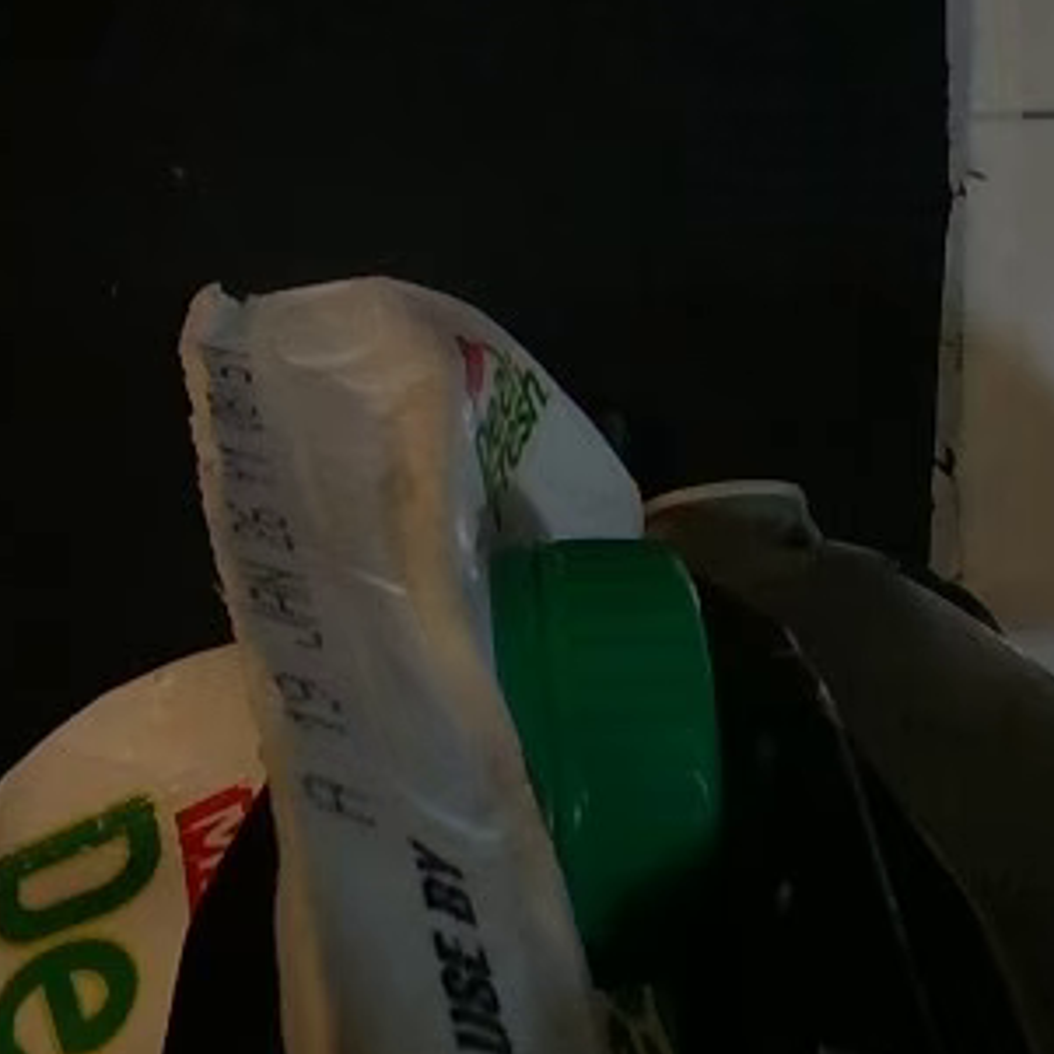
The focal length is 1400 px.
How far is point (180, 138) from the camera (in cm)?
59.1
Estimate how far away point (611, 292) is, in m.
0.59
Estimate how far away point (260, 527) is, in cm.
8.1
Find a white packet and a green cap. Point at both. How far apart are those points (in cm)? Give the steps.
White packet: pixel (106, 828), depth ≈ 12.2 cm
Green cap: pixel (597, 625), depth ≈ 8.6 cm
Gap across the image ≈ 4.5 cm
Depth gap = 12.2 − 8.6 = 3.6 cm
Straight-line distance = √(gap across the image² + depth gap²) = √(4.5² + 3.6²) = 5.8 cm
